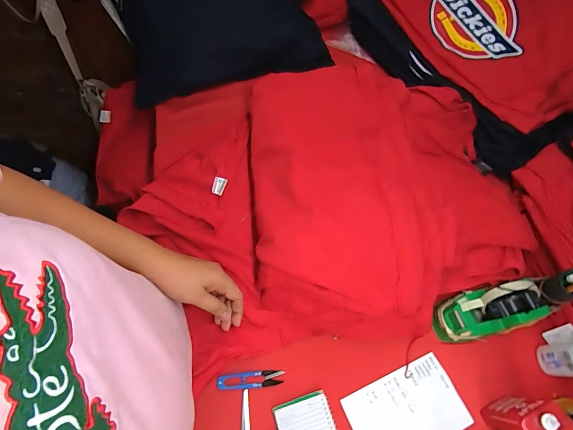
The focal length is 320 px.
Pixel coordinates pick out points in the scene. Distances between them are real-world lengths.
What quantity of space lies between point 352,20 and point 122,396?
923mm

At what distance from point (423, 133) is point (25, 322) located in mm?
655

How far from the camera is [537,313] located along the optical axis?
0.46 meters

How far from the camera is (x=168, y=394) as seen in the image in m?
0.35

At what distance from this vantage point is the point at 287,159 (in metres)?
0.54

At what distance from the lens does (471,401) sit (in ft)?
1.57

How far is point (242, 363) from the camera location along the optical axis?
1.677 feet

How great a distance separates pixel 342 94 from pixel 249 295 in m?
0.40

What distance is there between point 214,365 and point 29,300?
35.4cm

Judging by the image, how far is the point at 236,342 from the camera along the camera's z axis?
518 millimetres

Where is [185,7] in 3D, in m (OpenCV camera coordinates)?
(-0.242, -0.494, 0.756)

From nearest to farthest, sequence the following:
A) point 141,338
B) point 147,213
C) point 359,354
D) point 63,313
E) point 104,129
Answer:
point 63,313 < point 141,338 < point 359,354 < point 147,213 < point 104,129

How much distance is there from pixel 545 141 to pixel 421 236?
317 millimetres

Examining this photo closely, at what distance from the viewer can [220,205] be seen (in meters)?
0.61

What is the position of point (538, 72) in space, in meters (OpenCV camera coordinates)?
(0.459, -0.259, 0.578)

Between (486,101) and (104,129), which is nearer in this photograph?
(486,101)

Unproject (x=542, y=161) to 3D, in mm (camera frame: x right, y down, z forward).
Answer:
(453, -95, 561)

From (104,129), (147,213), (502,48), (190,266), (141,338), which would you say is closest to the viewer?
(141,338)

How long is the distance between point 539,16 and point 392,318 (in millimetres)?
643

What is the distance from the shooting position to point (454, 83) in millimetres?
657

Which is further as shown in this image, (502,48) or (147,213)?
(502,48)

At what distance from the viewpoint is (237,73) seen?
2.546 ft

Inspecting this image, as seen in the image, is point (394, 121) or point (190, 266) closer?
point (190, 266)
